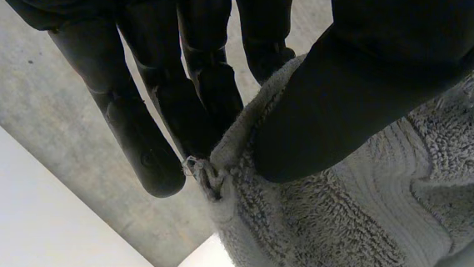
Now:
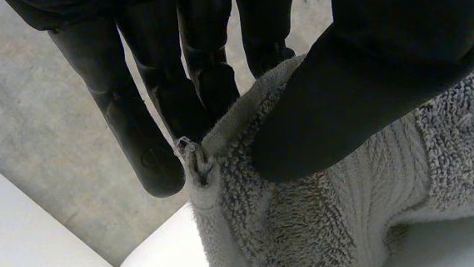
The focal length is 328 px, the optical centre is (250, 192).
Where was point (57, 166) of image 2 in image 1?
[115, 177]
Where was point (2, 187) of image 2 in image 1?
[66, 197]
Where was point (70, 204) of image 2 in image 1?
[125, 214]
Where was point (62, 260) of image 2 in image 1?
out of view
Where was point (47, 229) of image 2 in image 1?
[106, 238]
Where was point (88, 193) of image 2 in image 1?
[142, 204]
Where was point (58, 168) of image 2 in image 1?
[115, 179]
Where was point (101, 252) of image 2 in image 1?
[153, 261]
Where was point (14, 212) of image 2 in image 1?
[77, 222]
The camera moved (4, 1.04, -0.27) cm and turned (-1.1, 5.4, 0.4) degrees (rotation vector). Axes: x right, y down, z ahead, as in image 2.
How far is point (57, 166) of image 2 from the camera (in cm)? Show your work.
Match in image 1: (115, 177)
Lens distortion: small
Corrected for the turn = (115, 177) rotated by (1.1, -5.4, -0.4) degrees = (77, 171)
Parallax in x = 77 − 57 = 20 px
Pixels from centre = 77 − 250 = -173 px
Depth = (focal length × move right − pixels from centre × move ahead) ÷ parallax = (328 × 4 − (-173) × (-0.27)) ÷ 20 = (1312 − 46.71) ÷ 20 = 1265.29 ÷ 20 = 63.3 cm
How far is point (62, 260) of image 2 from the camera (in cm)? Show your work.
Match in image 1: out of view, so can't triangulate
Estimated depth ≈ 55.9 cm
